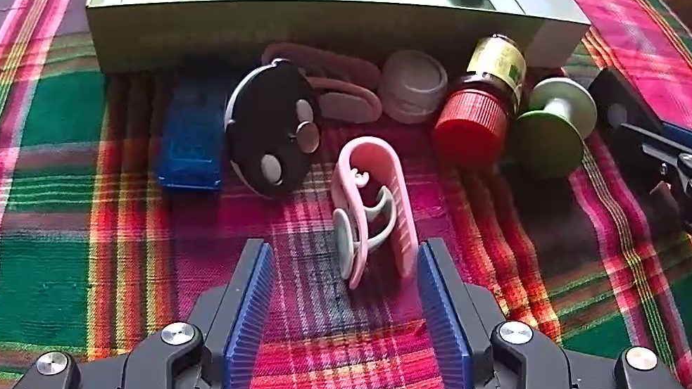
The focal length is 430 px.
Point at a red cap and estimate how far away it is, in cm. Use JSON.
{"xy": [469, 131], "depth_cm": 15.3}
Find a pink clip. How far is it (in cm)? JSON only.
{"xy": [368, 157], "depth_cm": 14.9}
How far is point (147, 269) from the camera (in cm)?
12.4
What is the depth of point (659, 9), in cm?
33.9
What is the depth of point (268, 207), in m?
0.145
